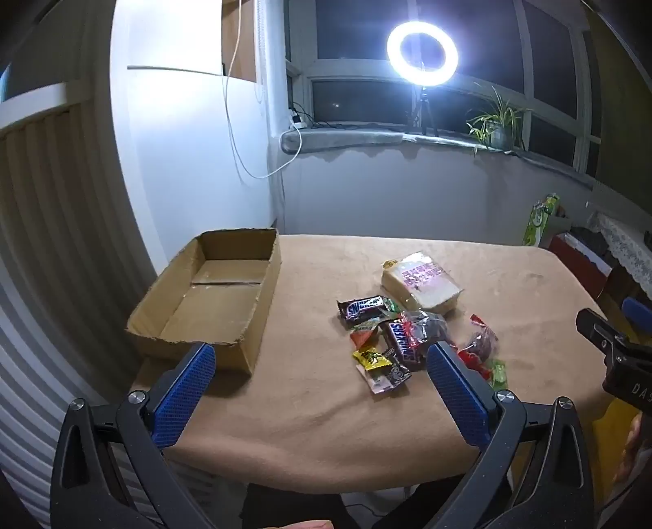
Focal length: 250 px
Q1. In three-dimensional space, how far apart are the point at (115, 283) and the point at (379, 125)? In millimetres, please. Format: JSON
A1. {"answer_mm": 1445}

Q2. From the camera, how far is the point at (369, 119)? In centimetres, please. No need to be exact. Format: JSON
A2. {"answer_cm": 137}

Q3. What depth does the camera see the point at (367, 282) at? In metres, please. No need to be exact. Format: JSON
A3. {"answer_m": 0.40}

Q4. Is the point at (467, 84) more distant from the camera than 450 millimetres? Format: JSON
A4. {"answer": true}

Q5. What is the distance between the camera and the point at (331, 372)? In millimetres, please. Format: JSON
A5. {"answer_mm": 265}

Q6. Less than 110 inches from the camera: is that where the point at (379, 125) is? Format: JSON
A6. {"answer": true}

